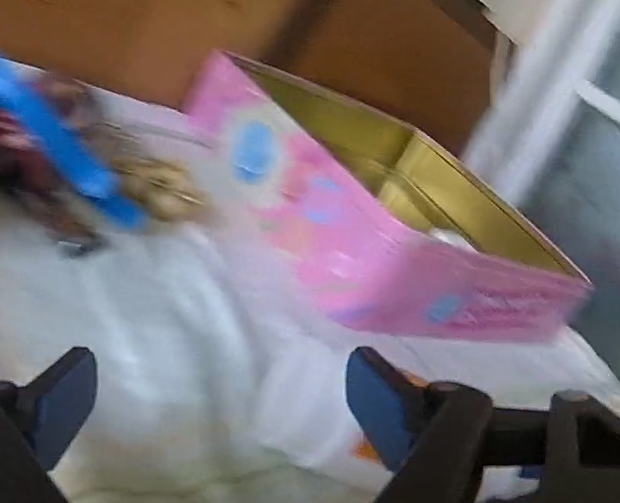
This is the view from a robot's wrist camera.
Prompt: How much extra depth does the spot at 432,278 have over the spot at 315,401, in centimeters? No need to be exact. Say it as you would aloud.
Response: Nine centimetres

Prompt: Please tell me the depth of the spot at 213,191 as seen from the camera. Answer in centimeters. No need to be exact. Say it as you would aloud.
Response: Forty-one centimetres

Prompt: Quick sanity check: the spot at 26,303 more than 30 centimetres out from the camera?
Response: No

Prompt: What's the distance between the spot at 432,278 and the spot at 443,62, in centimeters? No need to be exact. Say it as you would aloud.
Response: Forty-one centimetres

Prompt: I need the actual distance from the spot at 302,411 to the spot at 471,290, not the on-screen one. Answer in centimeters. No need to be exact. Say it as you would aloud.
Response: Eighteen centimetres

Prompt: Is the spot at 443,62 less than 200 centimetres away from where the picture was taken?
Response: Yes

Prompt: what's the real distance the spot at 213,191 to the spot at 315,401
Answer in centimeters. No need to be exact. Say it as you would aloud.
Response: Twenty centimetres

